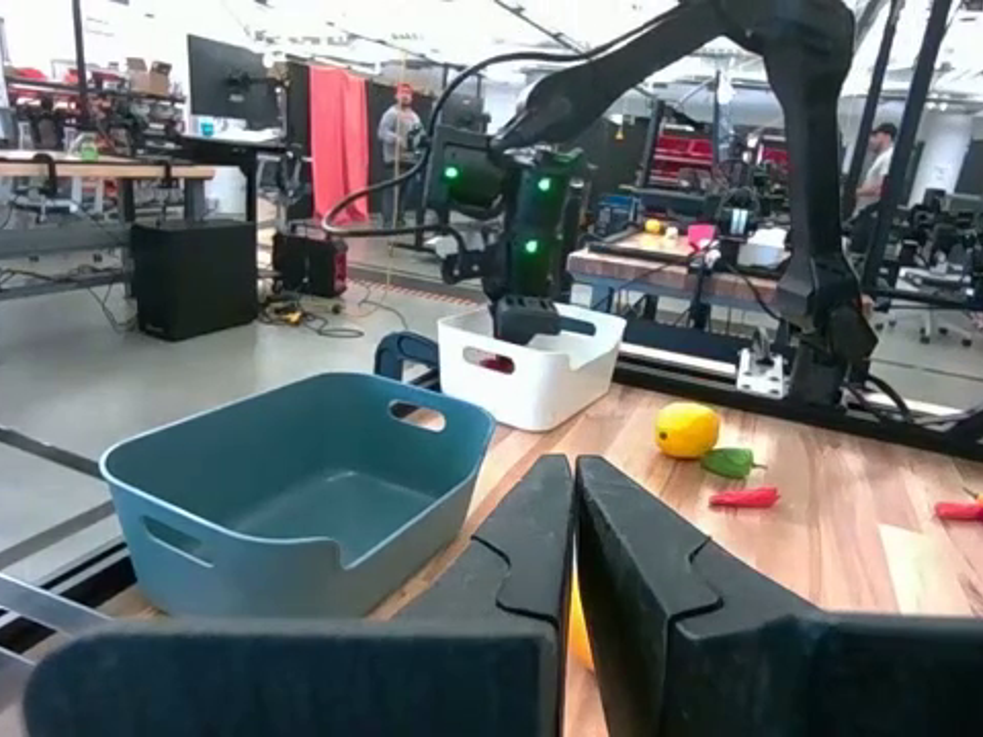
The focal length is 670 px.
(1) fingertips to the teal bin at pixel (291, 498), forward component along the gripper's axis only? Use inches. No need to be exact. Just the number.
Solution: 12
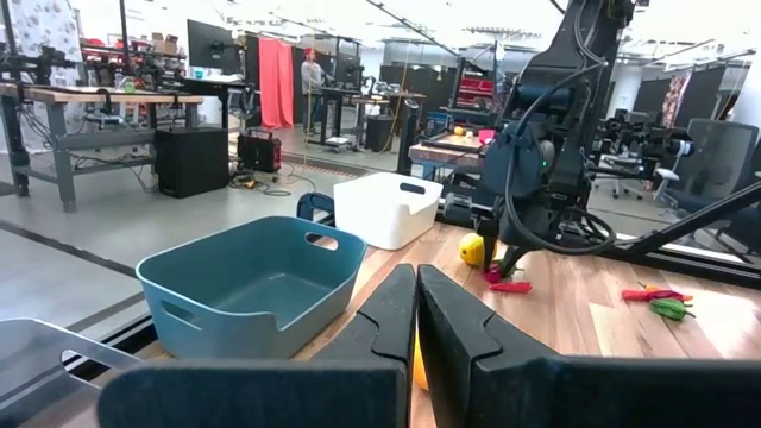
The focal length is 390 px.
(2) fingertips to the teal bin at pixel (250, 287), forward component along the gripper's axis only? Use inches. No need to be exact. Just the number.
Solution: 12
